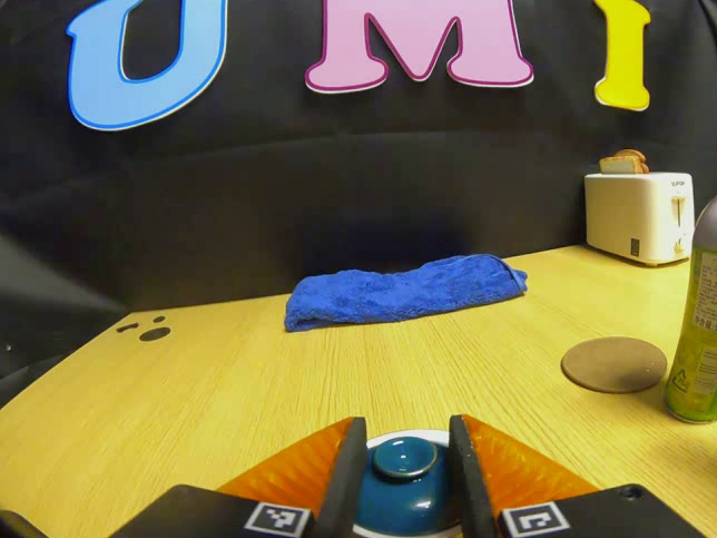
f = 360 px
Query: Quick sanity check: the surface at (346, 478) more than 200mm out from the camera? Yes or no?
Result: No.
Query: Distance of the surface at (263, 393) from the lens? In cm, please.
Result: Roughly 30.6cm.
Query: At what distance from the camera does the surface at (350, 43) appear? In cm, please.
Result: The depth is 42.6cm.
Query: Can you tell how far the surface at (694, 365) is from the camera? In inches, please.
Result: 5.2in.
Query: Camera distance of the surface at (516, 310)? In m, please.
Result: I'd say 0.397m.
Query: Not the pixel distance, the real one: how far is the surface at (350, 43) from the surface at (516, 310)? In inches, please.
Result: About 18.9in, straight-line.
